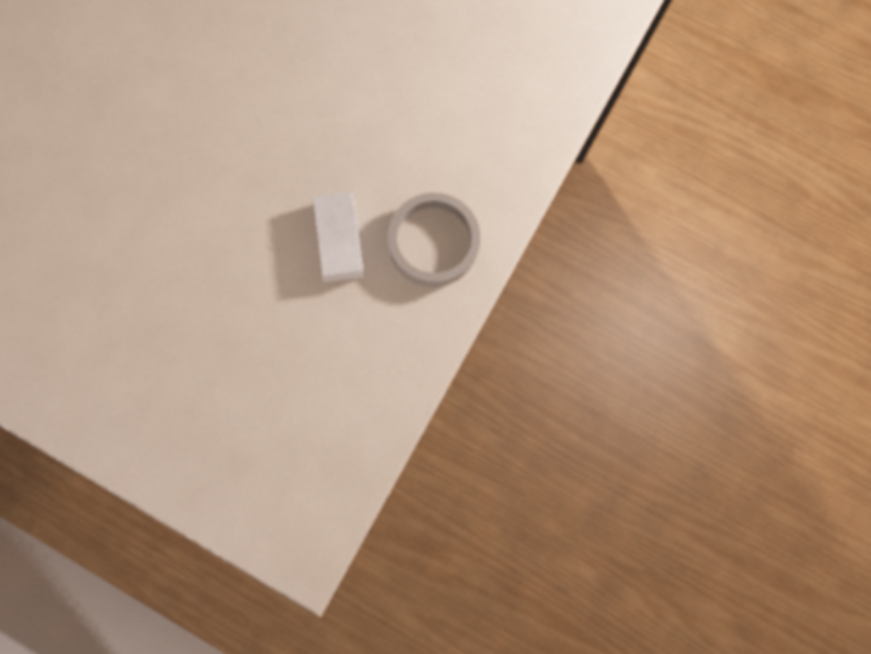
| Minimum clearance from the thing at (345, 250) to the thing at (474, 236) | 3 cm |
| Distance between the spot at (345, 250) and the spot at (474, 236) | 13 cm |
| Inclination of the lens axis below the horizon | 78 deg |
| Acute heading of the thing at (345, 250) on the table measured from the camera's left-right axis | 82 deg |
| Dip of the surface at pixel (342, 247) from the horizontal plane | 0 deg |
